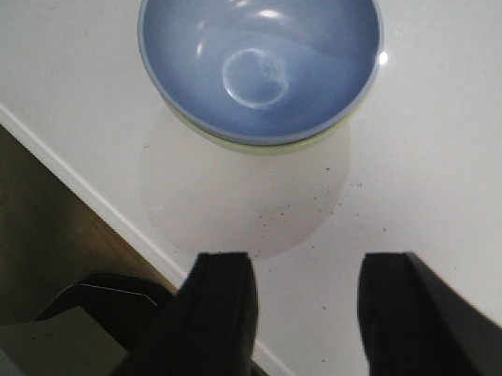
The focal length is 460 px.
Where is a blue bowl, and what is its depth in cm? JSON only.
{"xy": [260, 39], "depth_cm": 32.2}
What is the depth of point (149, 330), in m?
0.086
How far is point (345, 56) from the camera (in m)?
0.294
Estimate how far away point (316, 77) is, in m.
0.309
